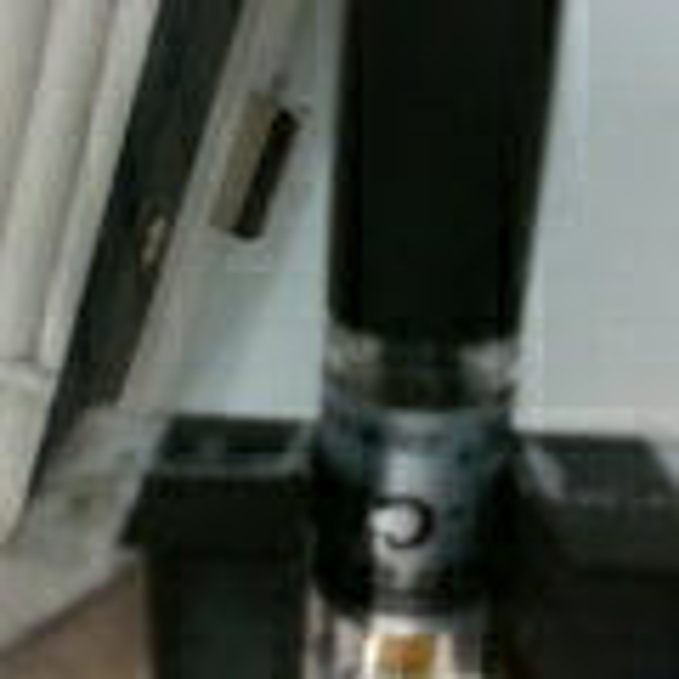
The photo places the point at 268,314 at a depth of 0.27 m.
The camera sees the point at 291,53 at a depth of 0.23 m.
The distance from the point at 291,53 to the point at 268,314 is 0.08 m.
Measured point to point, the point at 291,398 and the point at 70,93 are 0.14 m apart.
